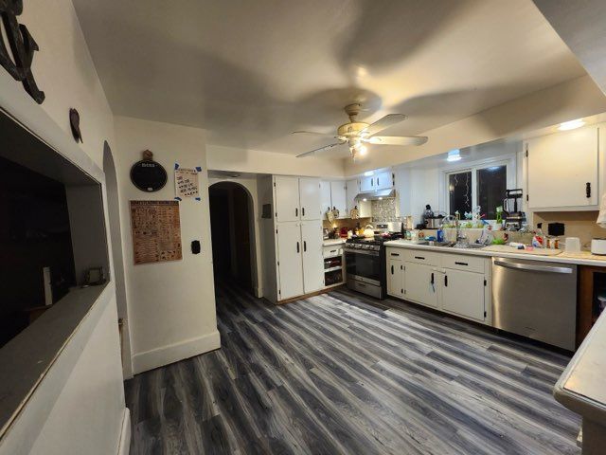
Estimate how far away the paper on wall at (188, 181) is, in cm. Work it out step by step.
Endpoints: (183, 167), (183, 199)
Real size ≈ 32.2 cm
Apparent size = 199 − 167 = 32 px
Focal length ≈ 250 px
Distance from the camera = focal length × real size / apparent size = 250 × 32.2 / 32 = 251.6 cm
